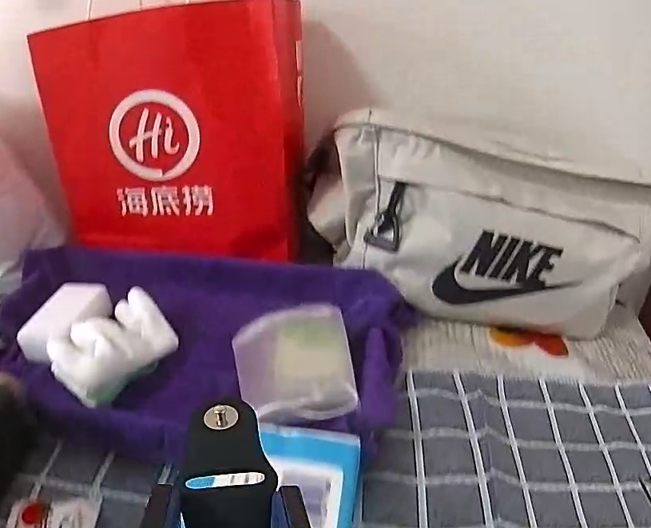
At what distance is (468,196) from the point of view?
410 mm

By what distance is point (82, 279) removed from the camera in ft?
1.514

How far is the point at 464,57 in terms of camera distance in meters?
0.479

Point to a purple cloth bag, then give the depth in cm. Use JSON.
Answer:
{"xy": [216, 328], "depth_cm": 41.3}

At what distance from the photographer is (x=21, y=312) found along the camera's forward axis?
15.39 inches

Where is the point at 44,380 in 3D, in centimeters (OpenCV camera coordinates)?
(-22.2, 8.6, 33.7)

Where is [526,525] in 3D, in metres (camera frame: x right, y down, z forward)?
(0.138, 0.156, 0.267)

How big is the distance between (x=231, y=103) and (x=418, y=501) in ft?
1.095

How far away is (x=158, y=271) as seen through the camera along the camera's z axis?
0.459 metres

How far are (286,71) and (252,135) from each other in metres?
0.067

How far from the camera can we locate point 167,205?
443 millimetres

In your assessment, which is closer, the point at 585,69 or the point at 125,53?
the point at 125,53

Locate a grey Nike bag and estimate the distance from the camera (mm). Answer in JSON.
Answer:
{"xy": [494, 230], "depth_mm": 409}

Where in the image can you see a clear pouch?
[295, 358]

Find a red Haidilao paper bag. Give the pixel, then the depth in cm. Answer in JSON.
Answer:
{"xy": [176, 135], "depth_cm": 40.9}

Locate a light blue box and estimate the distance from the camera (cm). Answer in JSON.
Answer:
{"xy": [315, 470], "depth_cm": 23.1}

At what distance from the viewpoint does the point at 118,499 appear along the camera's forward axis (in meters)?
0.261

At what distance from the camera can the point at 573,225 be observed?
1.341ft

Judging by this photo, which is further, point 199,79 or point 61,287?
point 61,287

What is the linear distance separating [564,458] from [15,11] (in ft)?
2.315

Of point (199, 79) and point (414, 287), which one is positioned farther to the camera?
point (414, 287)

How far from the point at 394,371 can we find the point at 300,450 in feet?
0.464
